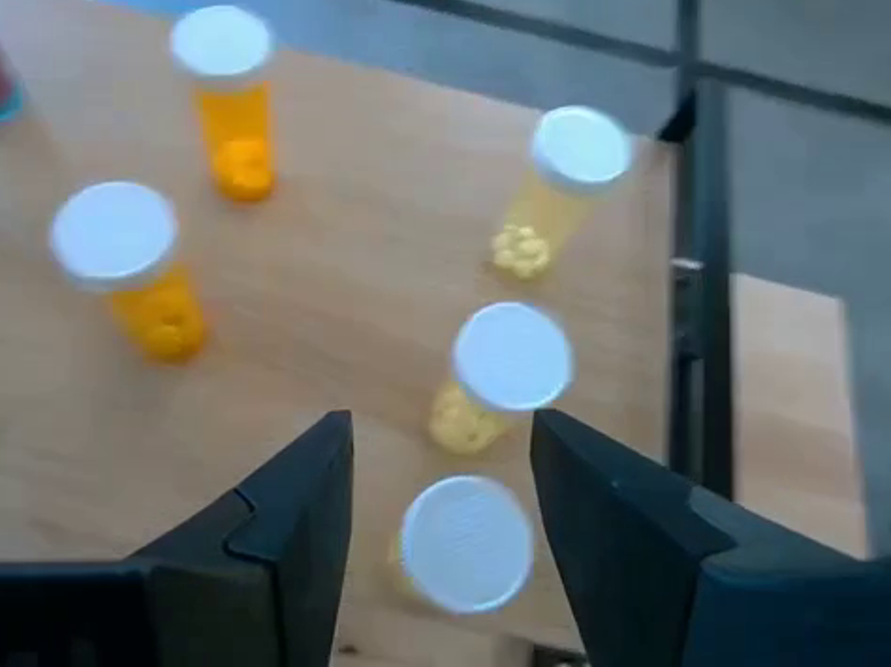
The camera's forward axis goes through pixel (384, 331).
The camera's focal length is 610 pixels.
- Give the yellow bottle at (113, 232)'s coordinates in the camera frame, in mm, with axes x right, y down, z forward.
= -65, -22, 140
